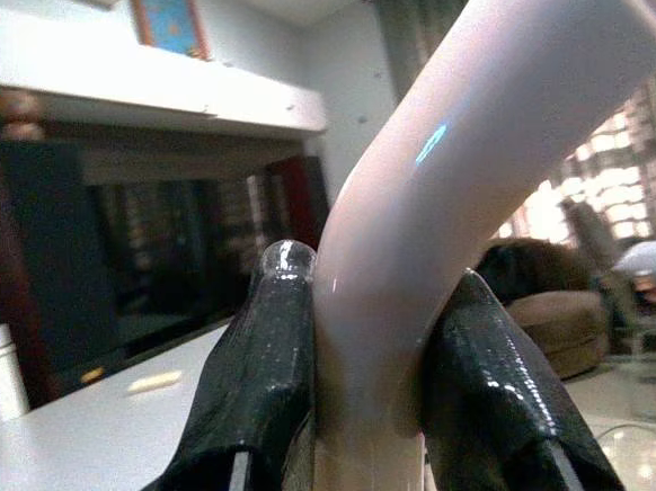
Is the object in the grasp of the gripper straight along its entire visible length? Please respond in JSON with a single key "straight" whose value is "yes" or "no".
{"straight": "no"}
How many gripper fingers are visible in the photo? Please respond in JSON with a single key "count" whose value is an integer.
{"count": 2}
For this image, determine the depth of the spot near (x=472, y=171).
It's about 5.9 cm away.
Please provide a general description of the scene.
A gripper with glossy black fingers holds a smooth, pale, curved object in the foreground. Behind it is an indoor room with a white surface and a large dark screen on the left, and brown upholstered furniture on the right. Light enters through a curtained window on the right-hand side.
